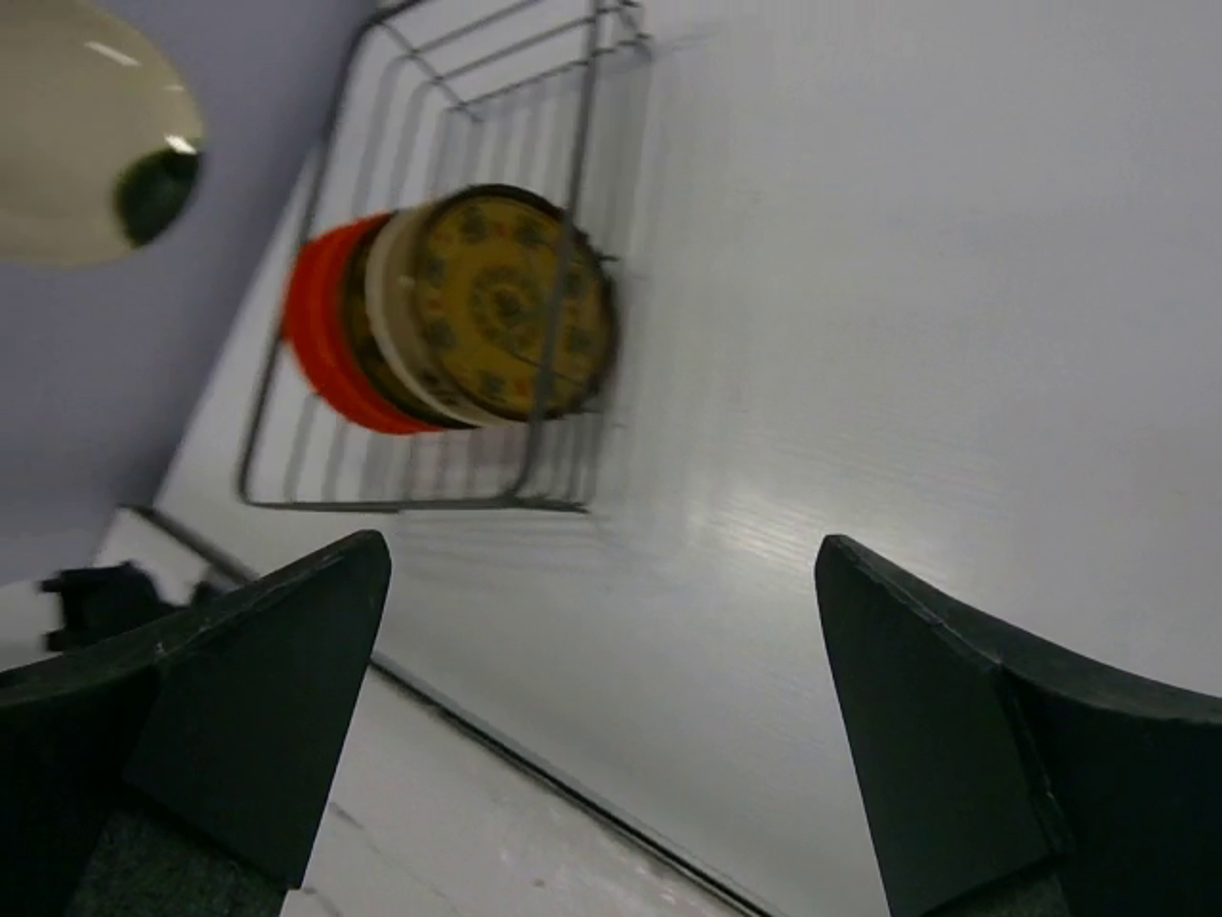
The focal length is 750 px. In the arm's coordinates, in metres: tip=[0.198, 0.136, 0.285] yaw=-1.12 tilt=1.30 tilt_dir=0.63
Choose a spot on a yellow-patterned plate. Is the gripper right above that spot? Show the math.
Yellow-patterned plate: pixel (482, 268)
Going straight down, the gripper lands at: (901, 677)
Error right in the image ≈ -0.192 m
Error up in the image ≈ 0.242 m
Image right, in the arm's axes = (cos(yaw), sin(yaw)) = (cos(-1.12), sin(-1.12)) = (0.436, -0.900)
Image up, in the arm's axes = (-sin(yaw), cos(yaw)) = (0.900, 0.436)
Move = error right × image right + error up × image up = -0.192 × (0.436, -0.900) + 0.242 × (0.900, 0.436) = (0.134, 0.278) m
Target = tip + move = (0.198, 0.136) + (0.134, 0.278) = (0.332, 0.414) m
Distance to move = √(0.134² + 0.278²) = 0.309 m
Lined up (within 0.02 m)? 0.309 ≥ 0.02, so no
